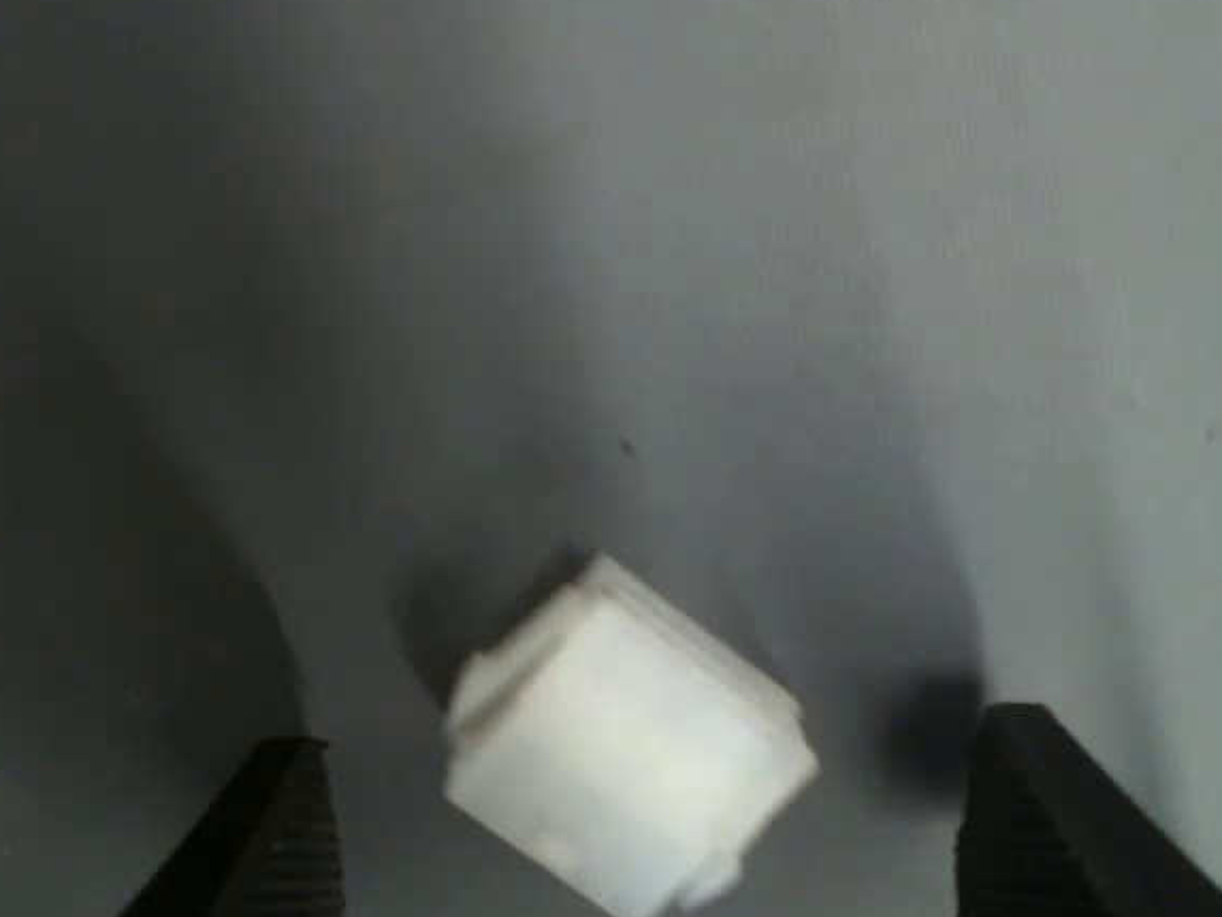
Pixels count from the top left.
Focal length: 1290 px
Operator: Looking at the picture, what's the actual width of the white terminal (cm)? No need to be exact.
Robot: 3
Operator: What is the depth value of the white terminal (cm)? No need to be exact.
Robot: 12
